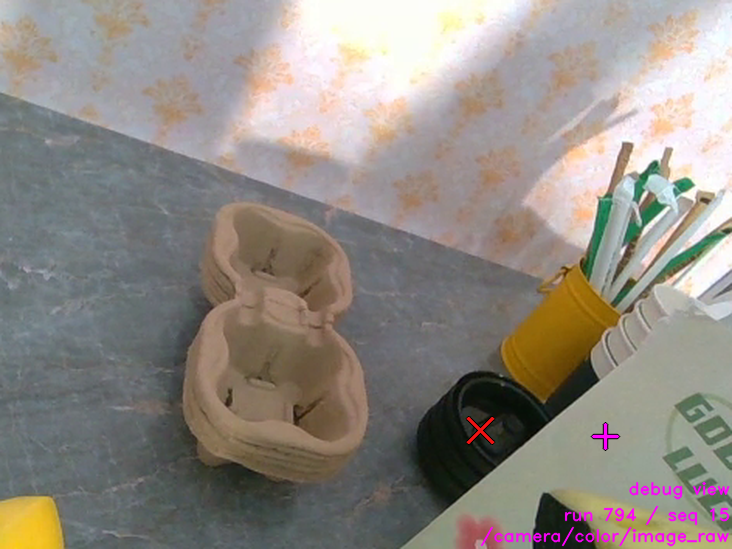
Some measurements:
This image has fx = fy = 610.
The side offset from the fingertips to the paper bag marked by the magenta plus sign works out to ninety-three millimetres right.
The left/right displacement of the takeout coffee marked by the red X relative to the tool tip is one hundred thirty millimetres right.
